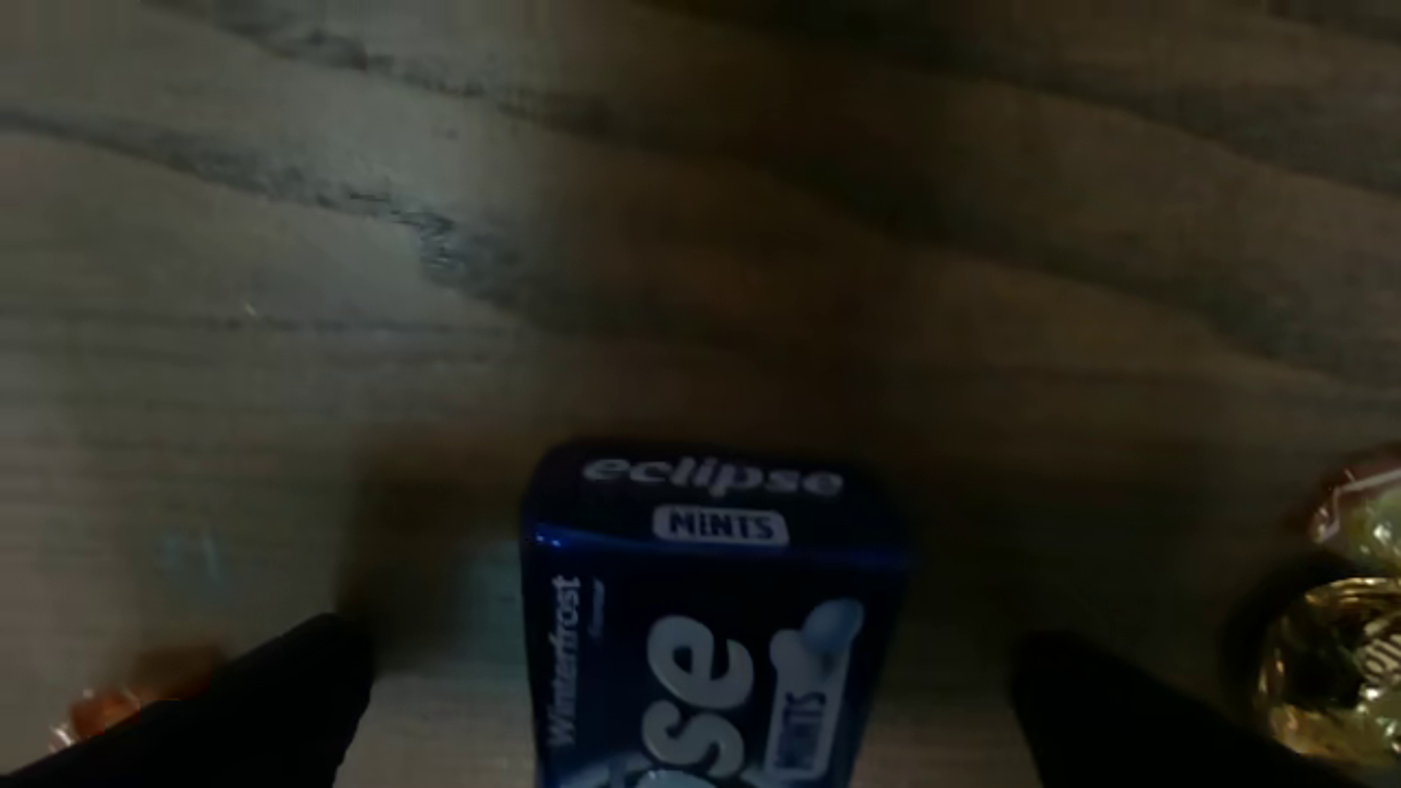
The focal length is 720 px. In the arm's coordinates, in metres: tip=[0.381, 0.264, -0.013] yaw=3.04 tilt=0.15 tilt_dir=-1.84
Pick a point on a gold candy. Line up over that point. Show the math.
Gold candy: at (1332, 644)
Going straight down, the gripper lands at: (698, 620)
Gap right in the image ≈ 0.081 m
Gap up in the image ≈ 0.004 m
Image right, in the arm's axes = (cos(yaw), sin(yaw)) = (cos(3.04), sin(3.04)) = (-0.995, 0.101)
Image up, in the arm's axes = (-sin(yaw), cos(yaw)) = (-0.101, -0.995)
Move = gap right × image right + gap up × image up = 0.081 × (-0.995, 0.101) + 0.004 × (-0.101, -0.995) = (-0.081, 0.004) m
Goal = tip + move = (0.381, 0.264) + (-0.081, 0.004) = (0.300, 0.268) m
Length of the move = √((-0.081)² + 0.004²) = 0.081 m
Lined up already (within 0.02 m)? 0.081 ≥ 0.02, so no
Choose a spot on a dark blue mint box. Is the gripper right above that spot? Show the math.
Dark blue mint box: at (712, 635)
Going straight down, the gripper lands at: (698, 620)
Gap right in the image ≈ 0.001 m
Gap up in the image ≈ 0.017 m (measured in the arm's xy plane; from this camera angle, the point appears below the landing spot)
Image right, in the arm's axes = (cos(yaw), sin(yaw)) = (cos(3.04), sin(3.04)) = (-0.995, 0.101)
Image up, in the arm's axes = (-sin(yaw), cos(yaw)) = (-0.101, -0.995)
Move = gap right × image right + gap up × image up = 0.001 × (-0.995, 0.101) + 0.017 × (-0.101, -0.995) = (-0.003, -0.017) m
Goal = tip + move = (0.381, 0.264) + (-0.003, -0.017) = (0.378, 0.247) m
Length of the move = √((-0.003)² + (-0.017)²) = 0.017 m
Lined up (within 0.02 m)? 0.017 < 0.02, so yes
